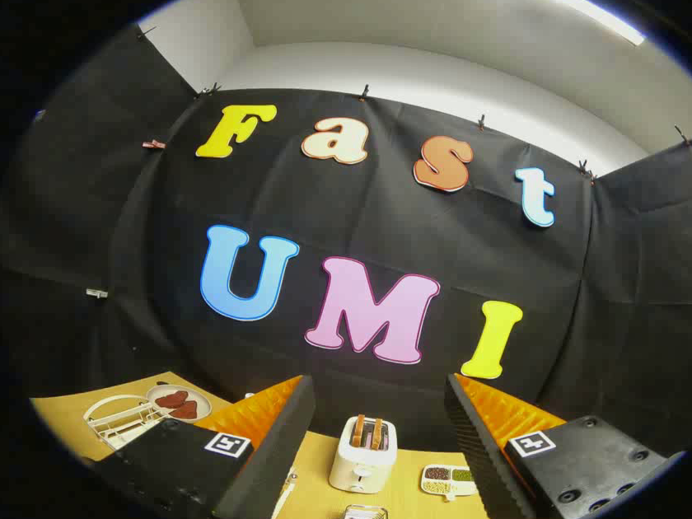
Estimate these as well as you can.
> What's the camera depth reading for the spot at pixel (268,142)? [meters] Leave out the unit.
0.904
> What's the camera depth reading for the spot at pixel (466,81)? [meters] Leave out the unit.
0.991
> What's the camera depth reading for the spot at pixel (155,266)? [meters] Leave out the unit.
0.838
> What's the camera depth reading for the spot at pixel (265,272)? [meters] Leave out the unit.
0.810
